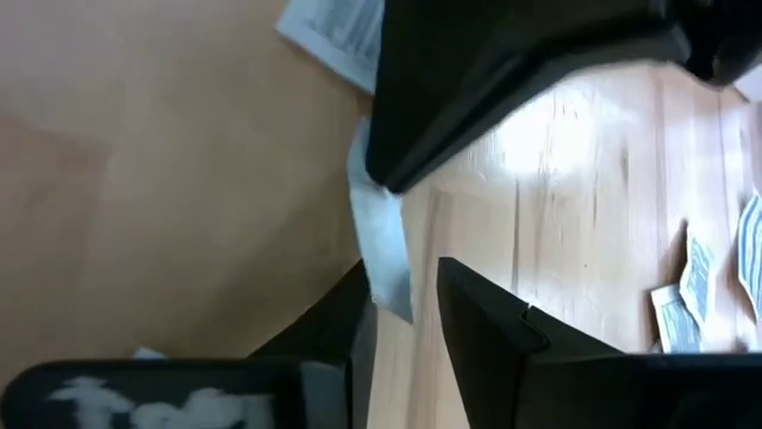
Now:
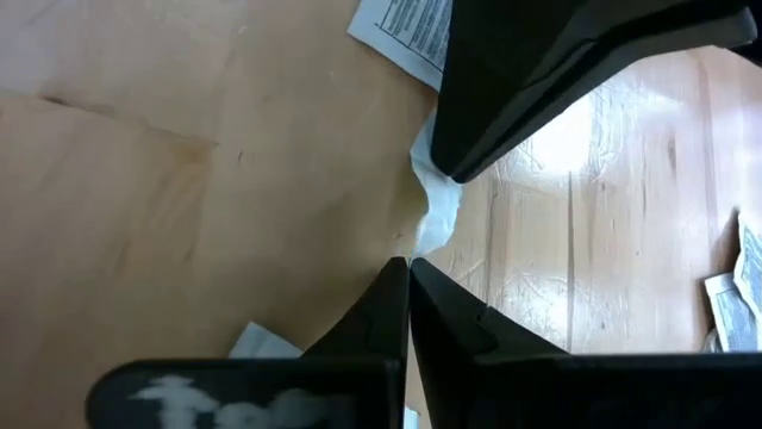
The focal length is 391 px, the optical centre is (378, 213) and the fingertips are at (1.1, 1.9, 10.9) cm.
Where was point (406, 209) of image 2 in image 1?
[334, 222]
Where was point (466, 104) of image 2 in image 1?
[395, 111]
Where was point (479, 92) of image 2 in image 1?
[407, 99]
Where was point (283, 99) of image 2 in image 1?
[195, 101]
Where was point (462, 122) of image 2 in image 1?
[392, 130]
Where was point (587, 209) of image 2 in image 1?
[535, 219]
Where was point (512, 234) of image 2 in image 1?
[453, 244]
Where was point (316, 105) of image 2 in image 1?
[233, 109]
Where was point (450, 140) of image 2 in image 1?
[385, 148]
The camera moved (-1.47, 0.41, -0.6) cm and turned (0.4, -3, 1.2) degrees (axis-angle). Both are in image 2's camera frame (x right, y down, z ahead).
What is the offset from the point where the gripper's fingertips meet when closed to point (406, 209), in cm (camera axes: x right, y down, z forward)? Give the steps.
In image 1: (334, 222)
Lens distortion: small
With the camera's turn undone = (334, 222) rotated by (-0.4, 3, -1.2) degrees = (355, 225)
Shift in x = 355 − 406 = -51 px
Pixels from centre = 355 − 378 = -23 px
Depth = (focal length × move right − pixels from centre × move ahead) ÷ shift = (391 × (-1.47) − (-23) × (-0.6)) ÷ (-51) = (-574.77 − 13.8) ÷ (-51) = -588.57 ÷ (-51) = 11.5 cm
Right of the camera = (x − centre x) × depth ÷ focal length = (406 − 378) × 11.5 ÷ 391 = 0.8 cm
Down from the camera = (y − centre y) × depth ÷ focal length = (209 − 213) × 11.5 ÷ 391 = -0.1 cm
Offset = (right, down, depth) − fingertips = (0.8, -0.1, 11.5) − (1.1, 1.9, 10.9) = (-0.3, -2.0, 0.6) cm
Would closing now pinch that exact spot? maybe
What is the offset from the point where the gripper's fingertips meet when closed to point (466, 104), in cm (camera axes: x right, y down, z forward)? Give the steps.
In image 1: (395, 111)
Lens distortion: small
With the camera's turn undone = (395, 111) rotated by (-0.4, 3, -1.2) degrees = (413, 113)
Shift in x = 413 − 466 = -53 px
Pixels from centre = 413 − 378 = 35 px
Depth = (focal length × move right − pixels from centre × move ahead) ÷ shift = (391 × (-1.47) − 35 × (-0.6)) ÷ (-53) = (-574.77 − (-21)) ÷ (-53) = -553.77 ÷ (-53) = 10.4 cm
Right of the camera = (x − centre x) × depth ÷ focal length = (466 − 378) × 10.4 ÷ 391 = 2.3 cm
Down from the camera = (y − centre y) × depth ÷ focal length = (104 − 213) × 10.4 ÷ 391 = -2.9 cm
Offset = (right, down, depth) − fingertips = (2.3, -2.9, 10.4) − (1.1, 1.9, 10.9) = (1.2, -4.8, -0.5) cm
Would closing now pinch that exact spot? no
